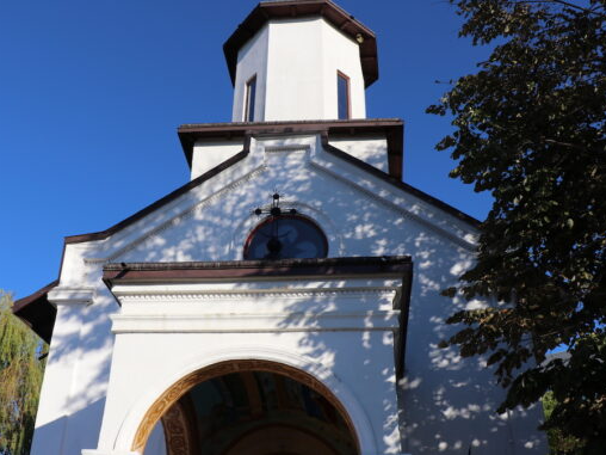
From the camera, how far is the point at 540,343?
25.3ft

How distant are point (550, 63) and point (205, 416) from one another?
7.51 metres

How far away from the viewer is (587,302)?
810 cm

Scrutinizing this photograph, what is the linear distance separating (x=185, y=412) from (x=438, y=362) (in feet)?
13.0

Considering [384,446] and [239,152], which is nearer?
[384,446]

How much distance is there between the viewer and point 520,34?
9304 mm

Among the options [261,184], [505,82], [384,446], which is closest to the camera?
[384,446]

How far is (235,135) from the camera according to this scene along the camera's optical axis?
15336mm

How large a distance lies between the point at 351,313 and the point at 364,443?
1511 mm

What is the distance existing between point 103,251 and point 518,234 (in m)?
7.21

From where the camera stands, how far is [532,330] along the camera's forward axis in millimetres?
7880

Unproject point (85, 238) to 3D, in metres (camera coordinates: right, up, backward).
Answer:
(-3.88, -0.19, -12.31)

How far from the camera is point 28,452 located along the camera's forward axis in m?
18.0

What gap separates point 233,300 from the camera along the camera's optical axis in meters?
8.63

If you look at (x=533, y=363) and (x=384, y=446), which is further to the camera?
(x=533, y=363)

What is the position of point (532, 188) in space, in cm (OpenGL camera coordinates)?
(271, 47, -833)

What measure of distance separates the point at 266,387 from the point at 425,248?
11.6 ft

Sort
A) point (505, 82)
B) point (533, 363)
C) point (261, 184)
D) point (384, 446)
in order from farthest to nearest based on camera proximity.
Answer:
1. point (261, 184)
2. point (533, 363)
3. point (505, 82)
4. point (384, 446)

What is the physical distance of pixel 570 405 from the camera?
7415 millimetres

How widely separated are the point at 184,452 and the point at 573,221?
668cm

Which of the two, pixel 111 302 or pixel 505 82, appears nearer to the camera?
pixel 505 82

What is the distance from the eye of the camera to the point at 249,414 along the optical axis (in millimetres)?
12110

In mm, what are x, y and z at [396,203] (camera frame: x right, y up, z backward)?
(1634, 417, -12244)
